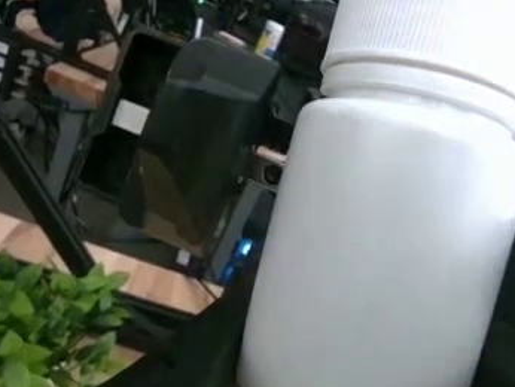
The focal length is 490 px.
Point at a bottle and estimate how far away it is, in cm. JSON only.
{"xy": [407, 182], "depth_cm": 6.9}
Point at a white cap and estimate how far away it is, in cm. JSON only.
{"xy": [445, 18], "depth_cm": 7.1}
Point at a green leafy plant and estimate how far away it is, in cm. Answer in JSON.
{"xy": [12, 326], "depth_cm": 32.3}
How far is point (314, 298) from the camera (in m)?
0.072
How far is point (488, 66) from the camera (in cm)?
7.1
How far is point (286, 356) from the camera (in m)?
0.074
